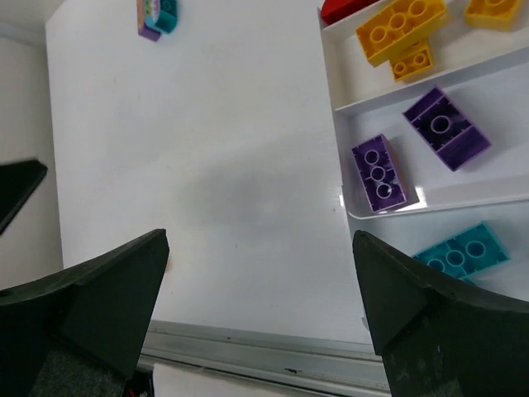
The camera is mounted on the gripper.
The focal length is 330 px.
Looking at the image, are the gripper's fingertips to the left or to the right of the purple brick at pixel 452,136?
[A] left
[B] right
=> A
what move in the camera's directions, left/right, up/down and forward/back, gets the purple brick at pixel 452,136 to where the yellow brick at pixel 407,21 is?
[A] left: 30 mm, up: 90 mm, forward: 8 mm
[B] right: 30 mm, up: 90 mm, forward: 8 mm
[C] right: 30 mm, down: 90 mm, forward: 8 mm
[D] left: 30 mm, down: 90 mm, forward: 8 mm
=> A
